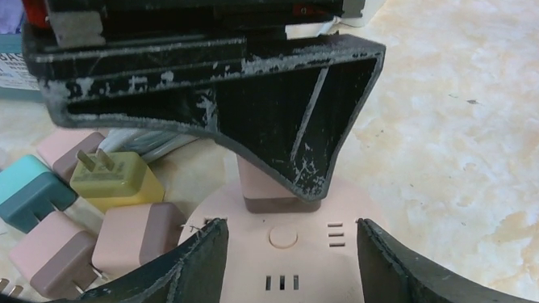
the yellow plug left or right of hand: Left
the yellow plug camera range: 8.2 inches
